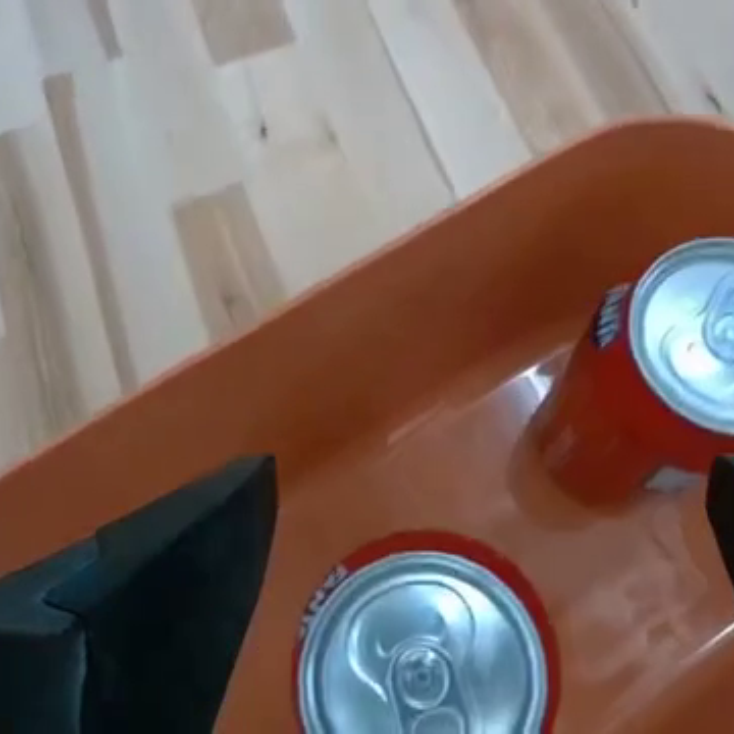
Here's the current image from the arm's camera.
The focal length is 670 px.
Tell me if the orange bin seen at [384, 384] is further right than the fingers. nope
Looking at the image, how far left or right of the fingertips is the red soda can seen at [700, 376], in cm? It's 5.7 centimeters to the right.
From where this photo was taken, how far away is the red soda can seen at [700, 376], in cm? Close to 16.8 centimeters.
